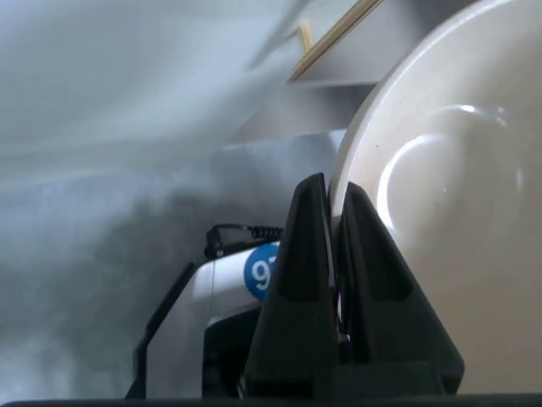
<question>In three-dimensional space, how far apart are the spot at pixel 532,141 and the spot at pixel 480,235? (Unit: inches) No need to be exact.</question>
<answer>approximately 2 inches</answer>
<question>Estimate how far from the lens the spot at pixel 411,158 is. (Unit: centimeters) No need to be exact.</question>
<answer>approximately 18 centimeters</answer>
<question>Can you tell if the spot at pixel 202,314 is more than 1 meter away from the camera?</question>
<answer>no</answer>
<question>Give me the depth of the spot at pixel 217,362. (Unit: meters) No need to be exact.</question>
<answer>approximately 0.58 meters</answer>
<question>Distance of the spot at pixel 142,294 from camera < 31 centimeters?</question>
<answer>no</answer>
